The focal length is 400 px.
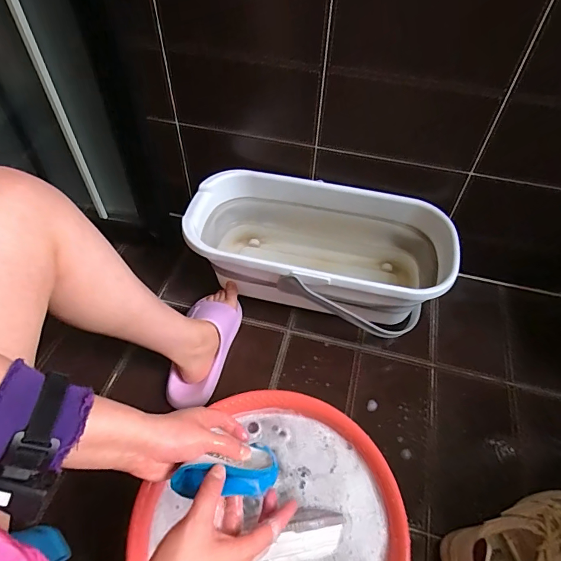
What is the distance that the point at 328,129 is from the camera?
76.2 cm

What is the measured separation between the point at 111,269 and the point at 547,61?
2.308 feet

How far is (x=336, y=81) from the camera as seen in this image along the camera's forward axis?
685 millimetres

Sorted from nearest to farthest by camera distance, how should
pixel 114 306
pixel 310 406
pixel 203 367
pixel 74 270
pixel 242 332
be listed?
1. pixel 74 270
2. pixel 114 306
3. pixel 310 406
4. pixel 203 367
5. pixel 242 332

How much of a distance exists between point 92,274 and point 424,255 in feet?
2.17

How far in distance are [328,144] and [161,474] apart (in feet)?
2.10

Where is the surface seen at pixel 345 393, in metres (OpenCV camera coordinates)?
(0.125, 0.216, 0.760)

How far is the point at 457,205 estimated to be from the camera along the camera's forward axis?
80.9cm

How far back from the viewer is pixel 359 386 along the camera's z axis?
2.529ft

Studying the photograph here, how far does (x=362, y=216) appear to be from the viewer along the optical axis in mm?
876

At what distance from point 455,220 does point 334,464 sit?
21.63 inches

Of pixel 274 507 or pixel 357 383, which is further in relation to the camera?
pixel 357 383

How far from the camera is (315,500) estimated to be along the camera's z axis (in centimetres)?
56.9

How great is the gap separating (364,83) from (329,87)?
61 mm

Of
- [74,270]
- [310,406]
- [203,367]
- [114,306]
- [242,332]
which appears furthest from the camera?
[242,332]

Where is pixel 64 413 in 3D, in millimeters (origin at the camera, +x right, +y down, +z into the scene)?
(-188, 116, 346)

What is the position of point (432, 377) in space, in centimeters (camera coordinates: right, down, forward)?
(30.2, 19.3, 79.1)

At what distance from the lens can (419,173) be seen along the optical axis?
78.4cm

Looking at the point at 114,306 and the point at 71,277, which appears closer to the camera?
the point at 71,277

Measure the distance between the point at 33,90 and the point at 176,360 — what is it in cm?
81.0

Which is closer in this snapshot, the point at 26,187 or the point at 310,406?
the point at 26,187

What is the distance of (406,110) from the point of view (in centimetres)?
70.6

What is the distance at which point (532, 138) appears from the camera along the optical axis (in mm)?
678
